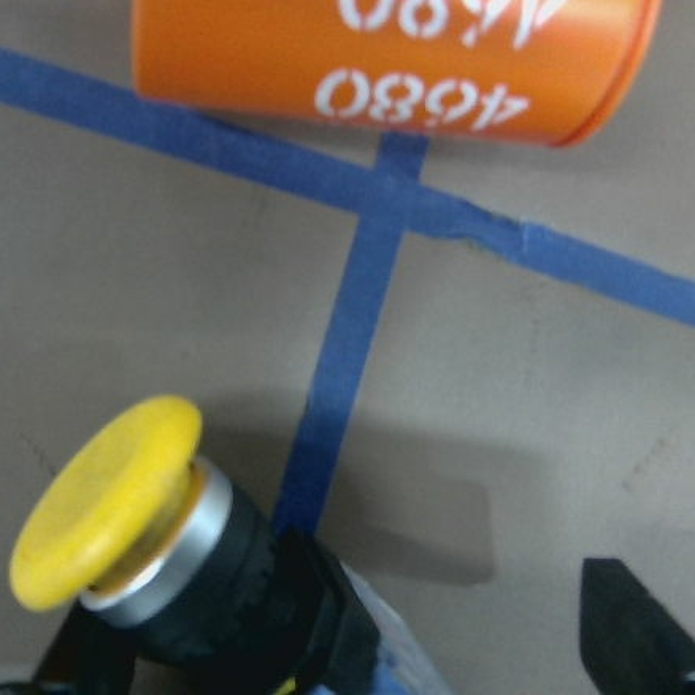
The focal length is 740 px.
What is the fingertip distance to the orange cylinder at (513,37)?
[a] 6 cm
[b] 22 cm
[c] 11 cm
[d] 41 cm
c
